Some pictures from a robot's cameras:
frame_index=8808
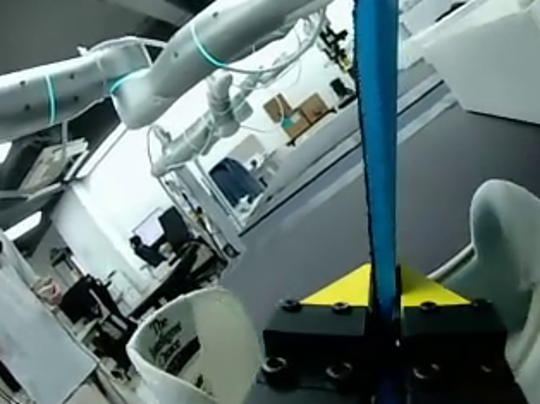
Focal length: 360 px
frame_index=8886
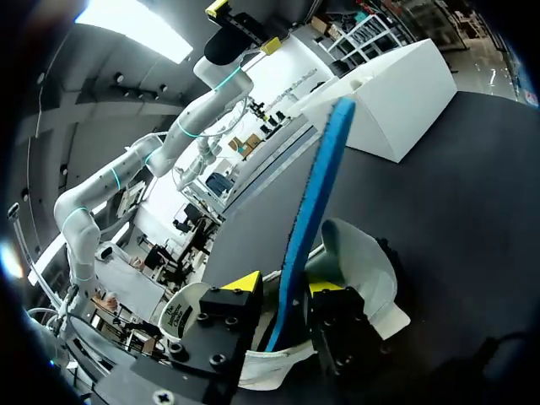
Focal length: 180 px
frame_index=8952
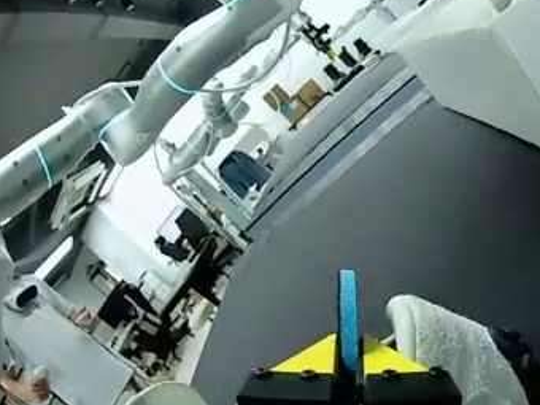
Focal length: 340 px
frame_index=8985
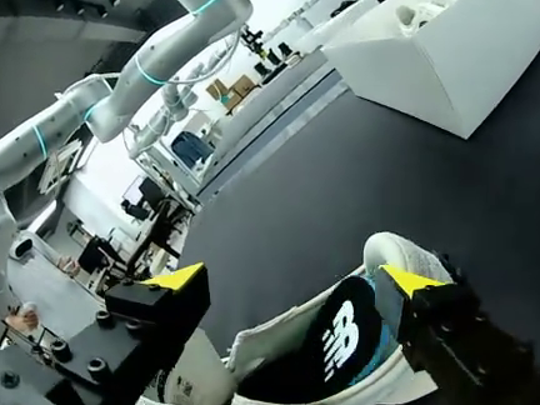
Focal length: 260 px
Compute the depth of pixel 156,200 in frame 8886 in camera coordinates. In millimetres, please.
4491 millimeters
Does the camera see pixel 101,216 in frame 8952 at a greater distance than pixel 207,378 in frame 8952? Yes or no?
yes
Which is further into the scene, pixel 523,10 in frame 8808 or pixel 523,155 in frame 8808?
pixel 523,155 in frame 8808
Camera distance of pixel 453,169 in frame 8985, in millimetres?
233 millimeters
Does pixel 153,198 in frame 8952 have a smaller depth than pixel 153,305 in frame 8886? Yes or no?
no
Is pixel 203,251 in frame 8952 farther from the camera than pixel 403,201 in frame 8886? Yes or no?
yes
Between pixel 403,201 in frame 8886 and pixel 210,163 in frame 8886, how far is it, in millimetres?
1701 millimeters
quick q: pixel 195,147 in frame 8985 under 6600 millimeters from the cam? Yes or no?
yes
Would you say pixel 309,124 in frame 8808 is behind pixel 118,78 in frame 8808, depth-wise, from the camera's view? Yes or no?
yes
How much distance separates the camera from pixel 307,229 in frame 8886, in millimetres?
85 millimeters
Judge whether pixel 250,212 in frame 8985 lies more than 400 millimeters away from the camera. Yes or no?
yes
